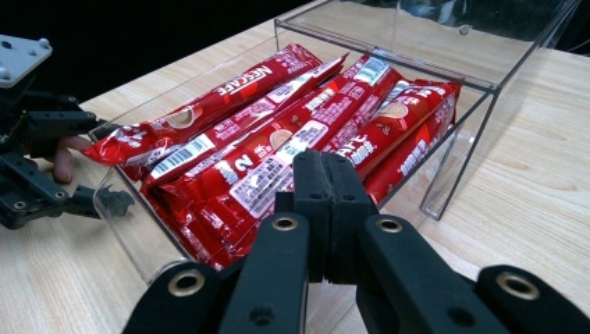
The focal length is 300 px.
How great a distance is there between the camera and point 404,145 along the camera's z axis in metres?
0.137

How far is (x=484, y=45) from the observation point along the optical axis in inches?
11.46

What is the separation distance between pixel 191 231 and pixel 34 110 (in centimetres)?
20.7

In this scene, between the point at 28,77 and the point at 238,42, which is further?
the point at 238,42

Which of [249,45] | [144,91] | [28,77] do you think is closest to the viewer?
[28,77]

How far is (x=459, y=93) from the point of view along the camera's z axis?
0.516 ft

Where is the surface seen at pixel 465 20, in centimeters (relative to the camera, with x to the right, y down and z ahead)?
(16.7, -14.3, 29.3)

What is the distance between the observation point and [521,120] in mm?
291

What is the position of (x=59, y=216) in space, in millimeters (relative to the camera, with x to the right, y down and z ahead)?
(-183, 39, 233)

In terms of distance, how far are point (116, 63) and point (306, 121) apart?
0.902 m

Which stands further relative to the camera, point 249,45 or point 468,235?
point 249,45

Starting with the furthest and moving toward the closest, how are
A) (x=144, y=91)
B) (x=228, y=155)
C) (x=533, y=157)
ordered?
1. (x=144, y=91)
2. (x=533, y=157)
3. (x=228, y=155)

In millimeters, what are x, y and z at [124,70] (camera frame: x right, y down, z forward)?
(-491, -279, 868)

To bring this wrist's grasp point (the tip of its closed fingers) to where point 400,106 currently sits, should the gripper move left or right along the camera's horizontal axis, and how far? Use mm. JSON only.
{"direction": "right", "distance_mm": 42}

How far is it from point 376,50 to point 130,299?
224 millimetres

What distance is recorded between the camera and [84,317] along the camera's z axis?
19.3cm

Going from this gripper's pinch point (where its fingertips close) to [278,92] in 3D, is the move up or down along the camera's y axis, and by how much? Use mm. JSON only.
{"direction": "up", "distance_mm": 50}

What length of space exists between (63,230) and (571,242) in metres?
0.374

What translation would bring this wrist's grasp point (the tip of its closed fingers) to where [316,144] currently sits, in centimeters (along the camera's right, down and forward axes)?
(0.1, -1.6, 1.9)

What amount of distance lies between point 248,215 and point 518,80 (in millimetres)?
178

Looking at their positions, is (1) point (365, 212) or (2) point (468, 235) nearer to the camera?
(1) point (365, 212)

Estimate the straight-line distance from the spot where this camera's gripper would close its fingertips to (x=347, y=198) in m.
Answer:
0.032

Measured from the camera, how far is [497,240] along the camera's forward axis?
207mm

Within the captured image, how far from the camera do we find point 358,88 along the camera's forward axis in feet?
0.521

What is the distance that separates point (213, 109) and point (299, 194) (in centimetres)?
10.0

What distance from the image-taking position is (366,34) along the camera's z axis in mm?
304

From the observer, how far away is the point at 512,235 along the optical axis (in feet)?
0.683
